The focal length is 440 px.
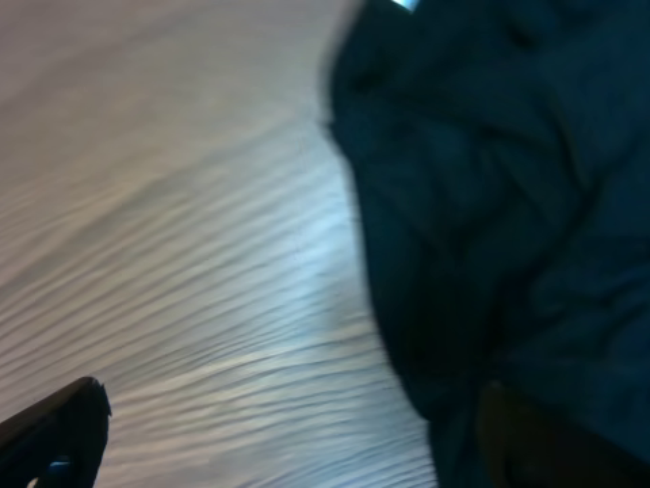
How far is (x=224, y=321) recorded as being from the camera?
259 mm

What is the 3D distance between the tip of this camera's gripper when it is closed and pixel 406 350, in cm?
15.1

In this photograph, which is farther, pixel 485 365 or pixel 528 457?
pixel 485 365

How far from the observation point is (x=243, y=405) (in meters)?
0.26

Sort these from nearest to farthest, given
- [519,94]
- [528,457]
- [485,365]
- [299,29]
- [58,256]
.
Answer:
[528,457]
[519,94]
[485,365]
[299,29]
[58,256]

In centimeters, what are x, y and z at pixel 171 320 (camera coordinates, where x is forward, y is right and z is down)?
(26.4, -9.5, 4.7)

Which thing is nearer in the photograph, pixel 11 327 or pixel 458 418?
pixel 458 418

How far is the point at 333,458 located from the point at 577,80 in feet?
0.73

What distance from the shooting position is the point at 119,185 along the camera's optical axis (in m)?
0.27

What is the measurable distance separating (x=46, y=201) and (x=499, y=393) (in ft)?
0.96

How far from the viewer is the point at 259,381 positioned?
0.841 ft

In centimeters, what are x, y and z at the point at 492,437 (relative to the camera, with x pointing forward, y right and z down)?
(9.1, 3.3, 3.9)

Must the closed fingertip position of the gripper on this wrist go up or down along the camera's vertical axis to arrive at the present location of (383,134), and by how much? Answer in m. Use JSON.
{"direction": "up", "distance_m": 0.089}

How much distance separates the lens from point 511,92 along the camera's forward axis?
0.20 m

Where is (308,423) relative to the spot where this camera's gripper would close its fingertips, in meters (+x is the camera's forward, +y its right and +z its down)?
(0.158, -0.003, 0.069)

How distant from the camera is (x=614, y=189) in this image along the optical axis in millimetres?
195

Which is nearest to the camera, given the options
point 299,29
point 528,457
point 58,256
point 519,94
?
point 528,457

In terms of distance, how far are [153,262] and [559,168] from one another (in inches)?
8.85

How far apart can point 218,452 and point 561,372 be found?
0.19 meters

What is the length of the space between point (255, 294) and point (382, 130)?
4.56 inches

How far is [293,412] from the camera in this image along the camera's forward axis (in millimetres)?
254

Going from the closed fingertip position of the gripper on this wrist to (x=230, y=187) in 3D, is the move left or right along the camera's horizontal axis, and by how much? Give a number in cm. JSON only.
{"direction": "left", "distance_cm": 4.9}

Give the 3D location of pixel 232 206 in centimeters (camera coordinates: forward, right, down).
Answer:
(25.8, -5.5, -2.2)

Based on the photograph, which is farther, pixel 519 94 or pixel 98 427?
pixel 519 94

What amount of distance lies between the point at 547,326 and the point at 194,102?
8.91 inches

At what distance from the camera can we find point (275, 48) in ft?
0.83

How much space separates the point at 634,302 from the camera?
0.21 metres
